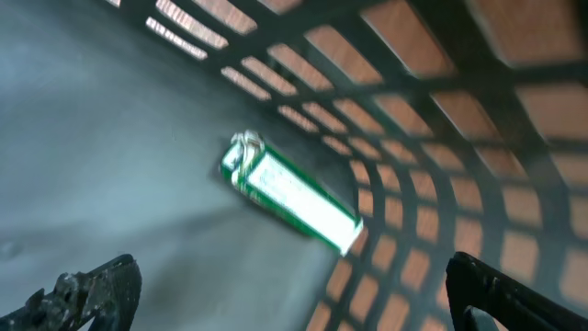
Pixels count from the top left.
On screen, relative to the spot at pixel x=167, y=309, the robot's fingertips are higher.
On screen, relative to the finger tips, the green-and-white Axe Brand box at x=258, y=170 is higher.
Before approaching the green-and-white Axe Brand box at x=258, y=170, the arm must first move 1.8 centimetres left and 0.3 centimetres up.
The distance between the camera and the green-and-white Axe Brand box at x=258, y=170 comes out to 15.4 centimetres.
